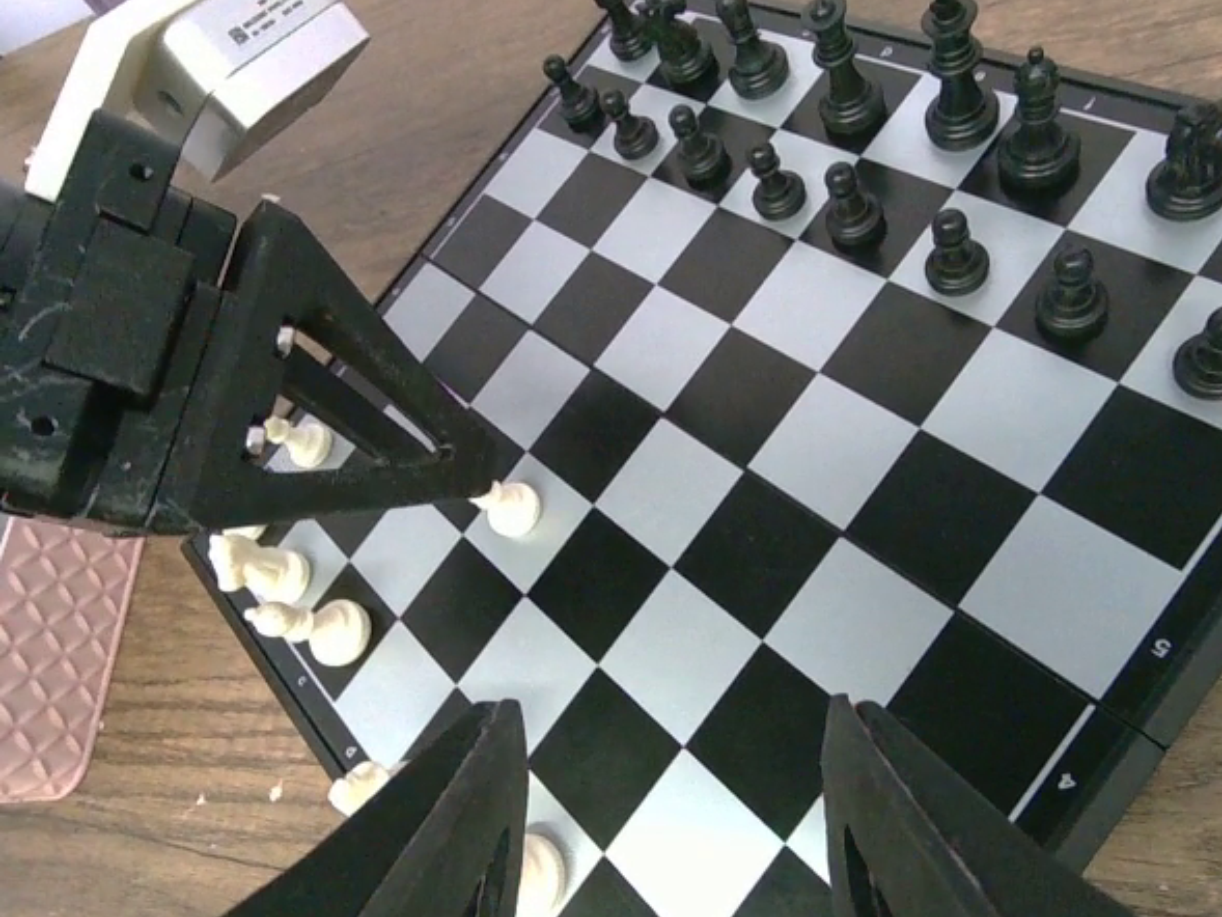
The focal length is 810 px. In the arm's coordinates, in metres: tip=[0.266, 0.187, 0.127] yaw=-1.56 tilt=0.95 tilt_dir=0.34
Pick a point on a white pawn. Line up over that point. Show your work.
White pawn: at (513, 507)
Going straight down, the gripper lands at: (857, 795)
Gap right in the image ≈ -0.090 m
Gap up in the image ≈ 0.078 m
Image right, in the arm's axes = (cos(yaw), sin(yaw)) = (cos(-1.56), sin(-1.56)) = (0.011, -1.000)
Image up, in the arm's axes = (-sin(yaw), cos(yaw)) = (1.000, 0.011)
Move = gap right · image right + gap up · image up = -0.090 · (0.011, -1.000) + 0.078 · (1.000, 0.011) = (0.077, 0.091) m
New position = tip + move = (0.266, 0.187) + (0.077, 0.091) = (0.343, 0.278) m
Length of the move = √(0.077² + 0.091²) = 0.119 m
Already lined up (within 0.02 m)? 0.119 ≥ 0.02, so no
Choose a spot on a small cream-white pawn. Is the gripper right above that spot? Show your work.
Small cream-white pawn: at (274, 573)
Going straight down, the gripper lands at: (857, 795)
Gap right in the image ≈ -0.174 m
Gap up in the image ≈ 0.066 m
Image right, in the arm's axes = (cos(yaw), sin(yaw)) = (cos(-1.56), sin(-1.56)) = (0.011, -1.000)
Image up, in the arm's axes = (-sin(yaw), cos(yaw)) = (1.000, 0.011)
Move = gap right · image right + gap up · image up = -0.174 · (0.011, -1.000) + 0.066 · (1.000, 0.011) = (0.064, 0.175) m
New position = tip + move = (0.266, 0.187) + (0.064, 0.175) = (0.330, 0.362) m
Length of the move = √(0.064² + 0.175²) = 0.186 m
Lined up (within 0.02 m)? 0.186 ≥ 0.02, so no
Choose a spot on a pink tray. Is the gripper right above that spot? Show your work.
Pink tray: at (67, 579)
Going straight down, the gripper lands at: (857, 795)
Gap right in the image ≈ -0.287 m
Gap up in the image ≈ 0.077 m
Image right, in the arm's axes = (cos(yaw), sin(yaw)) = (cos(-1.56), sin(-1.56)) = (0.011, -1.000)
Image up, in the arm's axes = (-sin(yaw), cos(yaw)) = (1.000, 0.011)
Move = gap right · image right + gap up · image up = -0.287 · (0.011, -1.000) + 0.077 · (1.000, 0.011) = (0.074, 0.288) m
New position = tip + move = (0.266, 0.187) + (0.074, 0.288) = (0.340, 0.475) m
Length of the move = √(0.074² + 0.288²) = 0.297 m
Lined up (within 0.02 m)? 0.297 ≥ 0.02, so no
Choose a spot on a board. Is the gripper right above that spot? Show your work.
Board: at (822, 476)
Going straight down, the gripper lands at: (857, 795)
Gap right in the image ≈ -0.001 m
Gap up in the image ≈ 0.074 m
Image right, in the arm's axes = (cos(yaw), sin(yaw)) = (cos(-1.56), sin(-1.56)) = (0.011, -1.000)
Image up, in the arm's axes = (-sin(yaw), cos(yaw)) = (1.000, 0.011)
Move = gap right · image right + gap up · image up = -0.001 · (0.011, -1.000) + 0.074 · (1.000, 0.011) = (0.074, 0.002) m
New position = tip + move = (0.266, 0.187) + (0.074, 0.002) = (0.340, 0.189) m
Length of the move = √(0.074² + 0.002²) = 0.074 m
Lined up (within 0.02 m)? 0.074 ≥ 0.02, so no
